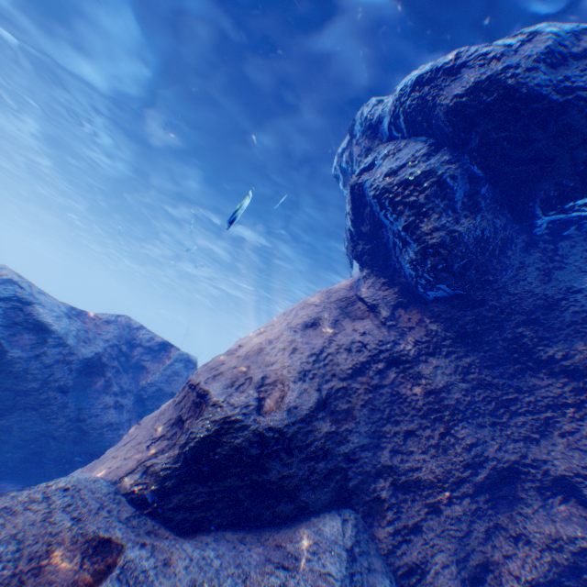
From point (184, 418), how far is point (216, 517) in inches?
50.0

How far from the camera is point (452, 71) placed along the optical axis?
3707 mm

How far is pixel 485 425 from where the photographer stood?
4.18 meters

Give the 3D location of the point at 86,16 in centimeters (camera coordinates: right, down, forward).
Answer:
(-612, -821, 869)

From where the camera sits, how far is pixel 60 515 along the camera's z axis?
3.06 m

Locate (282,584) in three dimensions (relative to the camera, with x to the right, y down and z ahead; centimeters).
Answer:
(-11, 286, 288)

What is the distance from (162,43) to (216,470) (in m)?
10.9

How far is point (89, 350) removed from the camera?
606 cm

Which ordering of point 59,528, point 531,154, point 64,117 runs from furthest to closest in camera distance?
point 64,117
point 531,154
point 59,528

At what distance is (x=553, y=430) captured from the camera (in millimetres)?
3875

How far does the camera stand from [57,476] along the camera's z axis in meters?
6.01

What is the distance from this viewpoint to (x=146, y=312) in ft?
262

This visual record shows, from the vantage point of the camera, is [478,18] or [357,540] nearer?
[357,540]

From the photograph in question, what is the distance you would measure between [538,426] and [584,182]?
10.3ft

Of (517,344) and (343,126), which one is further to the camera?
(343,126)

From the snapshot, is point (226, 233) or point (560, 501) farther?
point (226, 233)

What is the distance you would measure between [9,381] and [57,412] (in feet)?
3.25

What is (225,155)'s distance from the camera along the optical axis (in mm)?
11539

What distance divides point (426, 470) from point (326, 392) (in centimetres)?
172

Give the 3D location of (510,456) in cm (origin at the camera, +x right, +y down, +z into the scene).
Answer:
(292, 219, 395)

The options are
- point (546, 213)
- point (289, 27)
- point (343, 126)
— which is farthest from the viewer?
point (343, 126)

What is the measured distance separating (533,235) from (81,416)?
867cm

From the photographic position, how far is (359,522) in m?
3.77
